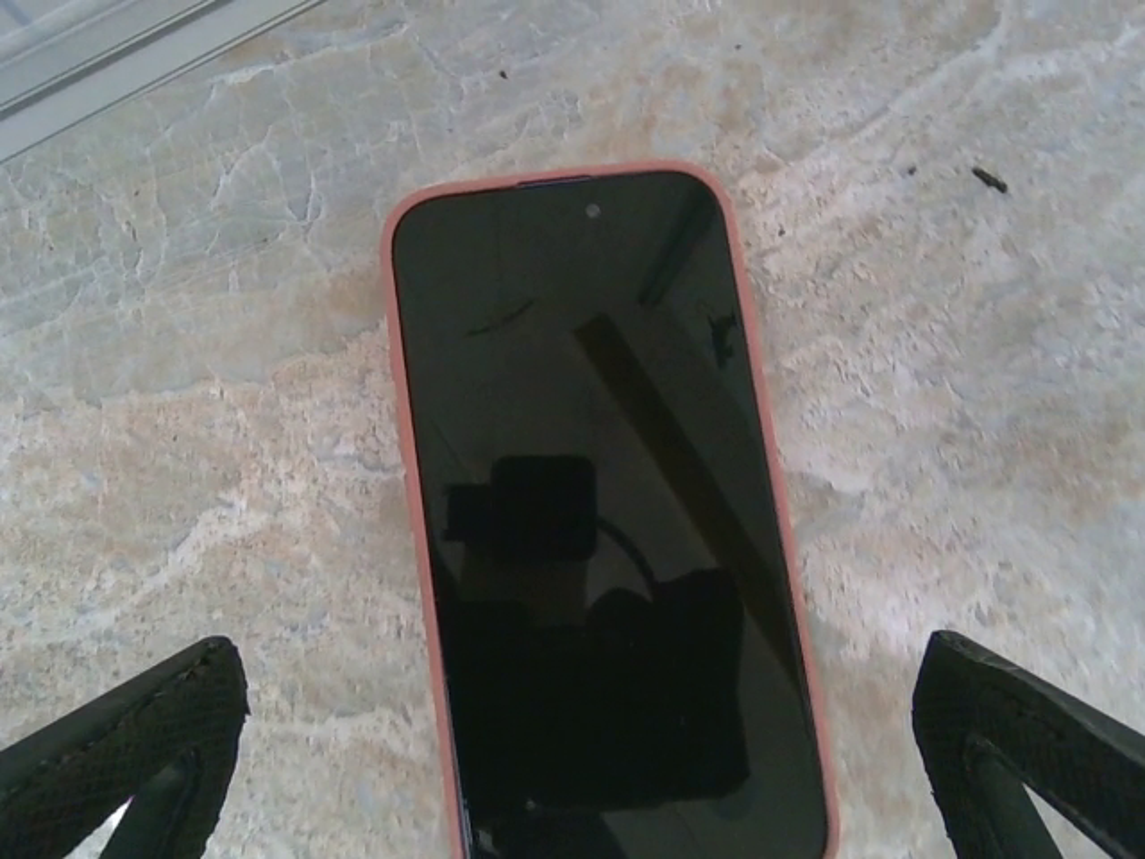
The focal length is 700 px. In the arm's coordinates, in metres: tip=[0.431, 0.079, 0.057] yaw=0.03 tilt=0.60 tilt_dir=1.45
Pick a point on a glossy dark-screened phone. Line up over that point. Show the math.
Glossy dark-screened phone: pixel (621, 661)
Where the gripper would land: (557, 623)
Offset right in the picture ≈ 0.013 m
Offset up in the picture ≈ -0.008 m
Picture right, in the arm's axes = (cos(yaw), sin(yaw)) = (cos(0.03), sin(0.03)) = (1.000, 0.030)
Picture up, in the arm's axes = (-sin(yaw), cos(yaw)) = (-0.030, 1.000)
Move = offset right × picture right + offset up × picture up = 0.013 × (1.000, 0.030) + (-0.008) × (-0.030, 1.000) = (0.013, -0.008) m
New position = tip + move = (0.431, 0.079) + (0.013, -0.008) = (0.444, 0.071) m
Distance to move = √(0.013² + (-0.008)²) = 0.015 m
Lined up to begin with (within 0.02 m)? 0.015 < 0.02, so yes
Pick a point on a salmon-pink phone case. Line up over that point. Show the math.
Salmon-pink phone case: pixel (702, 174)
Where the gripper would land: (557, 623)
Offset right in the picture ≈ 0.032 m
Offset up in the picture ≈ 0.094 m
Picture right, in the arm's axes = (cos(yaw), sin(yaw)) = (cos(0.03), sin(0.03)) = (1.000, 0.030)
Picture up, in the arm's axes = (-sin(yaw), cos(yaw)) = (-0.030, 1.000)
Move = offset right × picture right + offset up × picture up = 0.032 × (1.000, 0.030) + 0.094 × (-0.030, 1.000) = (0.029, 0.095) m
New position = tip + move = (0.431, 0.079) + (0.029, 0.095) = (0.460, 0.174) m
Distance to move = √(0.029² + 0.095²) = 0.099 m
Lined up to begin with (within 0.02 m)? 0.099 ≥ 0.02, so no
